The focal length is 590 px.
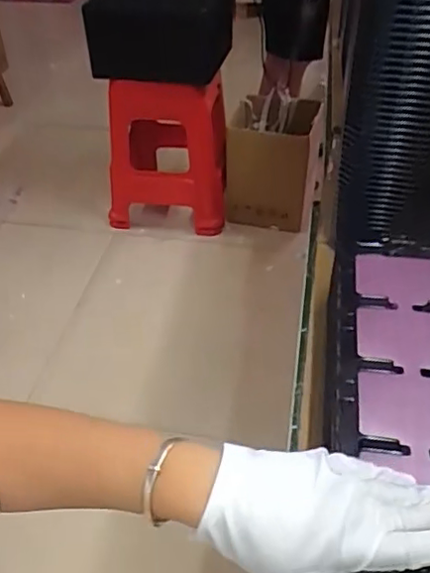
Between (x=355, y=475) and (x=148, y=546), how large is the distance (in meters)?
0.853

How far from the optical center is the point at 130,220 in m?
1.823

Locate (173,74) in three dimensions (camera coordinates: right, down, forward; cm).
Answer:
(-10.6, -53.2, 153.3)

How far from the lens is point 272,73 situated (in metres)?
1.752

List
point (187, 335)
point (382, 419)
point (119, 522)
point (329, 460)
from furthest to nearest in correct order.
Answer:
point (187, 335) > point (119, 522) > point (382, 419) > point (329, 460)

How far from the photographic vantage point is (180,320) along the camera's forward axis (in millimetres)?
1818

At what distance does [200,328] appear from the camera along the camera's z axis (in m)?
1.808

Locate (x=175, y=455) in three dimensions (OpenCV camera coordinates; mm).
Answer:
(-26, 111, 378)

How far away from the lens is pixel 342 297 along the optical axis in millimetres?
570

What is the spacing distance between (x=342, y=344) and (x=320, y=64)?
1.414m

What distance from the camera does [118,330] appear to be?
6.222 ft

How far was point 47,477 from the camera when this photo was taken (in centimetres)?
38.2

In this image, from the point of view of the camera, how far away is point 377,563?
0.362 m

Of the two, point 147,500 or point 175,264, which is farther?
point 175,264

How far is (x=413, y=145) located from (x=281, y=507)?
0.439 m

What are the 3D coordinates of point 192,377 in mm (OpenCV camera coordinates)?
(-69, 279, 1791)

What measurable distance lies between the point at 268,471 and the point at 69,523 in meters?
0.906

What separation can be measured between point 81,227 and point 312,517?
1.564 m

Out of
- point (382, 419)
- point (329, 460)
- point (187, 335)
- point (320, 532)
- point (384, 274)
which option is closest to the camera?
point (320, 532)

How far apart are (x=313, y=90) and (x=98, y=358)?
1079mm

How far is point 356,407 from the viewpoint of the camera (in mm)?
466

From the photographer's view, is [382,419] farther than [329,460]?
Yes

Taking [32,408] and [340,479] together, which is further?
[32,408]
